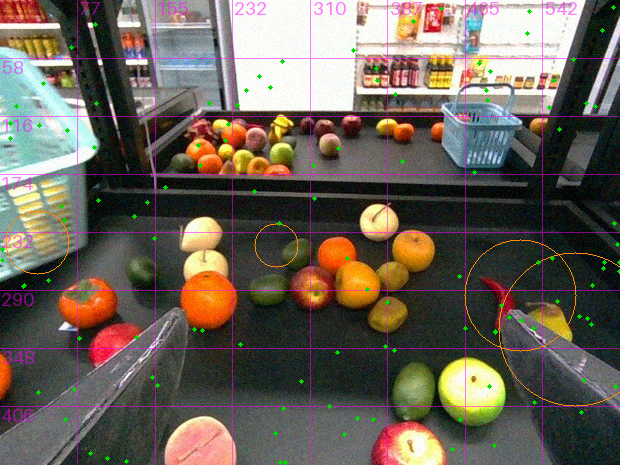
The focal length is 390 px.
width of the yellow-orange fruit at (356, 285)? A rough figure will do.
Roughly 83 mm.
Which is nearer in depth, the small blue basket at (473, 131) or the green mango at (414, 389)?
The green mango.
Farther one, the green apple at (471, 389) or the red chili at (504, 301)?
The red chili.
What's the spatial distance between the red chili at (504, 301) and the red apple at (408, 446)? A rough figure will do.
Roughly 394 mm.
